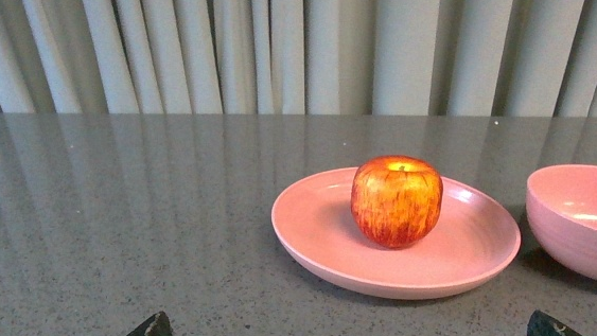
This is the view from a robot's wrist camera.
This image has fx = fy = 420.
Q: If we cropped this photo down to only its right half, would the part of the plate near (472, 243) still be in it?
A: yes
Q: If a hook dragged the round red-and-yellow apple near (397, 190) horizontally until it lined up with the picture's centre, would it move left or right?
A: left
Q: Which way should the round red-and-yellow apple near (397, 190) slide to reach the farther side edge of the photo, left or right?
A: left
